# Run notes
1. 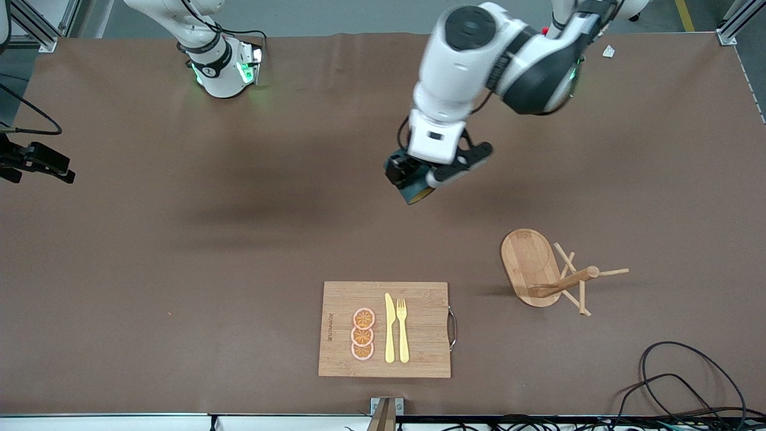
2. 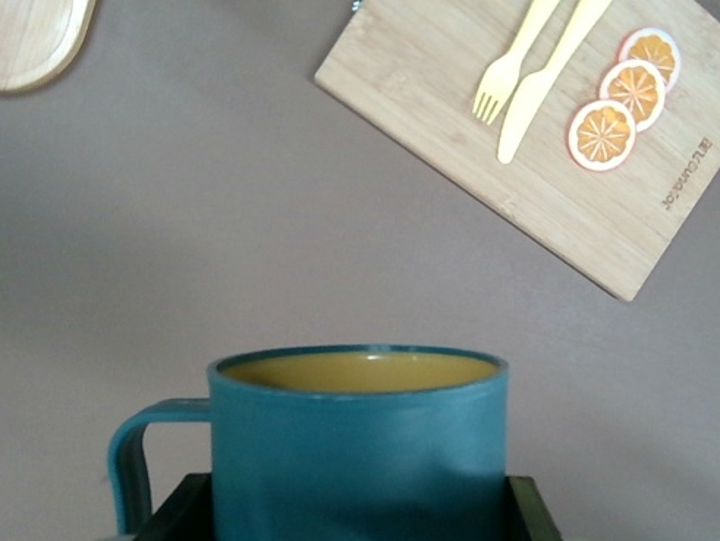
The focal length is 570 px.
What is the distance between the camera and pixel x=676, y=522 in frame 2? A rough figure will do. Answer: 53 centimetres.
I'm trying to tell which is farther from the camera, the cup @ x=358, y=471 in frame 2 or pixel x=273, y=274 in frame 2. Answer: Pixel x=273, y=274 in frame 2.
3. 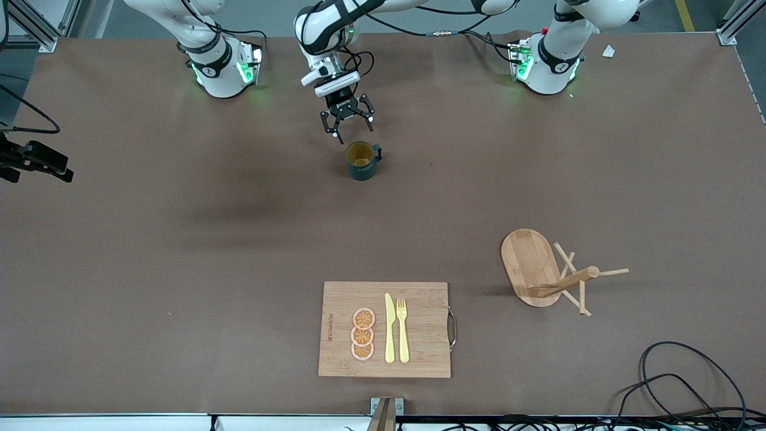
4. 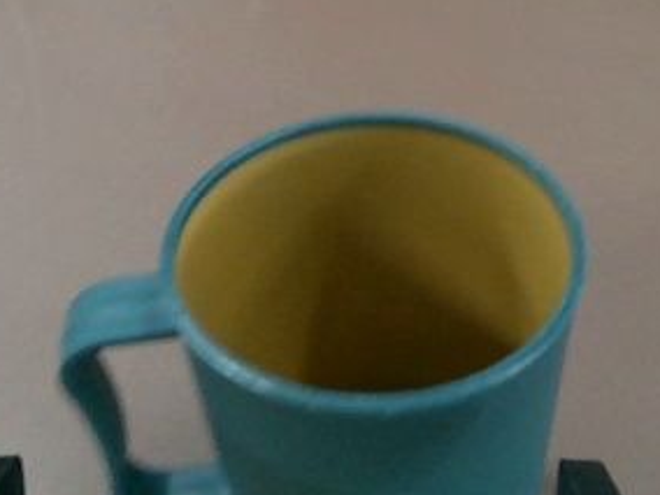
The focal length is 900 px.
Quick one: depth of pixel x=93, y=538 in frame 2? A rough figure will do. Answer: 47 centimetres.
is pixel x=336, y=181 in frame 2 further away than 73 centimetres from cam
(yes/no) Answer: No.
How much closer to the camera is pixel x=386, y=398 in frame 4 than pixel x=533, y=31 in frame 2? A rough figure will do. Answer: 30 centimetres.
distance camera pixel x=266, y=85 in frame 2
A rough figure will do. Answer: 46 centimetres.
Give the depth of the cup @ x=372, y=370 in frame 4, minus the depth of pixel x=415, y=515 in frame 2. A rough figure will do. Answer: 13 centimetres.
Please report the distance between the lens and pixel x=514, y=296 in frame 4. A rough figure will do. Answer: 21 centimetres.
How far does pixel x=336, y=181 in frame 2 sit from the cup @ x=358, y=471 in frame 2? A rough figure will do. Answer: 37 centimetres.
